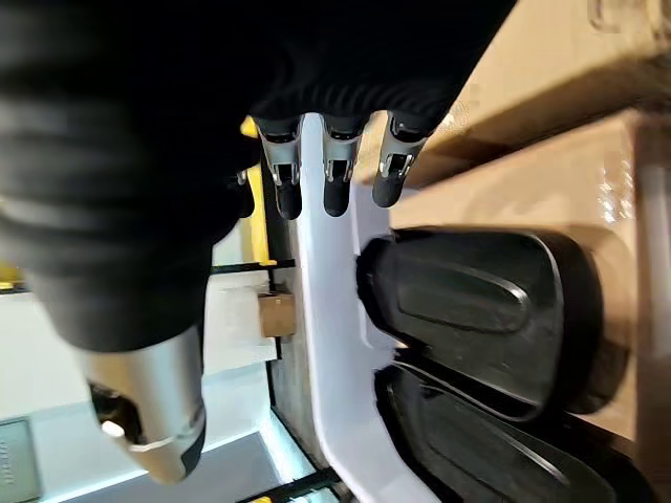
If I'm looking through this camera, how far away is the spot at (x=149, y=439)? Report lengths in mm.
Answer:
74 mm.
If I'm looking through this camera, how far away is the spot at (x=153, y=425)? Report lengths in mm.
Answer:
73 mm.
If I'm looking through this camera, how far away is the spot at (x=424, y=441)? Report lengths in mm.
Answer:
341 mm.
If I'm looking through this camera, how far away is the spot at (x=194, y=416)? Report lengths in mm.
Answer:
81 mm.
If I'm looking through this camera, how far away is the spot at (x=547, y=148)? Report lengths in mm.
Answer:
229 mm.
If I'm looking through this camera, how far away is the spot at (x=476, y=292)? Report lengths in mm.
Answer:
278 mm.
